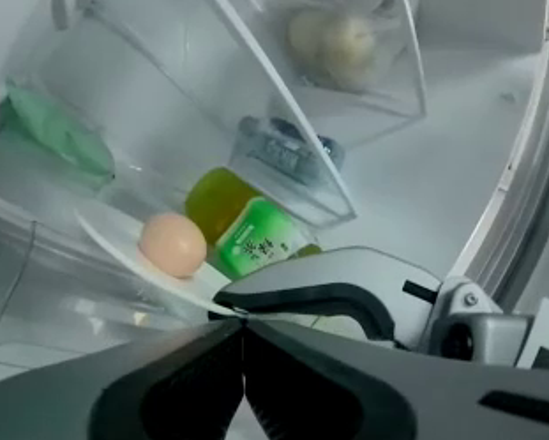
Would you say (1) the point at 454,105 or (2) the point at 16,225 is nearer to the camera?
(2) the point at 16,225

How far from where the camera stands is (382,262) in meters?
0.129

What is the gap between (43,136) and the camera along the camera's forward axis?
0.661 feet

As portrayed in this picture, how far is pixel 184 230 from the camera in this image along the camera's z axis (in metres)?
0.170

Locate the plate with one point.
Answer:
[117,250]

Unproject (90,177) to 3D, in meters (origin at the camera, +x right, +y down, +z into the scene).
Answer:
(-0.204, -0.043, 0.254)

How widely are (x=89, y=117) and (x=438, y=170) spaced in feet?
1.705

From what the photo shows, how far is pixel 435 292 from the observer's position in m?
0.117

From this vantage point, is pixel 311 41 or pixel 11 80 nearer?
pixel 11 80

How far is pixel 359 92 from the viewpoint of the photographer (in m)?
0.452

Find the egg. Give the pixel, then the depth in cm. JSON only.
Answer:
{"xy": [173, 246], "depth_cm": 16.3}

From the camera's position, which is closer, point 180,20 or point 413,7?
point 180,20

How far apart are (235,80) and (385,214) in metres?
0.348

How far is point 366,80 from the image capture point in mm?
419

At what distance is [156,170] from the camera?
433 millimetres

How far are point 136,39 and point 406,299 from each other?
44.0 centimetres

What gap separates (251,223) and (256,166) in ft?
0.665

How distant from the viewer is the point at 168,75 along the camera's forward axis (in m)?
0.366

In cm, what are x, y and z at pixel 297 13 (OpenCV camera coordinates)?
(4.9, -36.6, 39.3)
